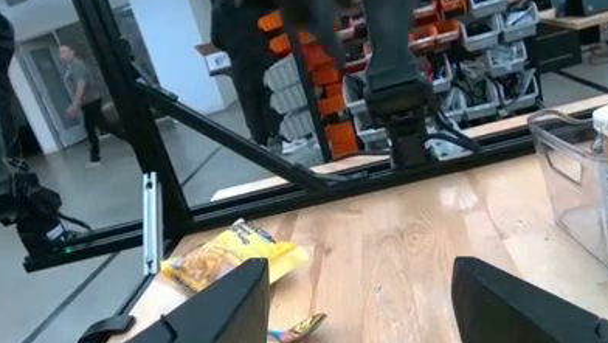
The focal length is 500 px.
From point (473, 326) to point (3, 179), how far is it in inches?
31.00

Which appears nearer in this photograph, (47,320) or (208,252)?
(208,252)

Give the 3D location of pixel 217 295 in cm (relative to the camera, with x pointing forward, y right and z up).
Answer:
(8.3, -1.4, -2.1)

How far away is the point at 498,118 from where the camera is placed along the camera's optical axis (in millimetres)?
2179

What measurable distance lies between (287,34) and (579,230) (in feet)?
7.834

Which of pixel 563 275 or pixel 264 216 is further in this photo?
pixel 264 216

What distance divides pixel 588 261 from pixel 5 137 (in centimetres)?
75.2

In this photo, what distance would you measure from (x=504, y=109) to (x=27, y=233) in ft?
6.355

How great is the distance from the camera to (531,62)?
7.090 ft

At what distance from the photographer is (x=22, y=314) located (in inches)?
105.43

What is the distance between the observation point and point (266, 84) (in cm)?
284.6

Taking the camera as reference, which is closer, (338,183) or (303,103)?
(338,183)

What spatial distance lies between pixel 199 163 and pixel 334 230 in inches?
136.17

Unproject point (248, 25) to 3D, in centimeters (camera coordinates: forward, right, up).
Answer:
(279.1, -30.1, 80.0)

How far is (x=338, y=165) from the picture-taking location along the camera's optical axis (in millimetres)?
815

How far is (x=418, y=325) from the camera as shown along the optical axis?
404 mm

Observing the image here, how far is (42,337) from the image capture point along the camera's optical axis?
2414 millimetres

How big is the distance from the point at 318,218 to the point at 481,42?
170.6 cm

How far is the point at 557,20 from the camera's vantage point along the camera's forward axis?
6.907ft

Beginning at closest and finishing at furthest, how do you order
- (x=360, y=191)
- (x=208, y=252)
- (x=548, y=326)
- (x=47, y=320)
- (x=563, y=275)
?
(x=548, y=326), (x=563, y=275), (x=208, y=252), (x=360, y=191), (x=47, y=320)

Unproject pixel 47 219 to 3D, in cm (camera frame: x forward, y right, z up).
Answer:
(79.9, -40.9, -7.7)

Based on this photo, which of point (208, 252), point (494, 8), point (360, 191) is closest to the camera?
point (208, 252)

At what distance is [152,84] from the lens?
710 millimetres
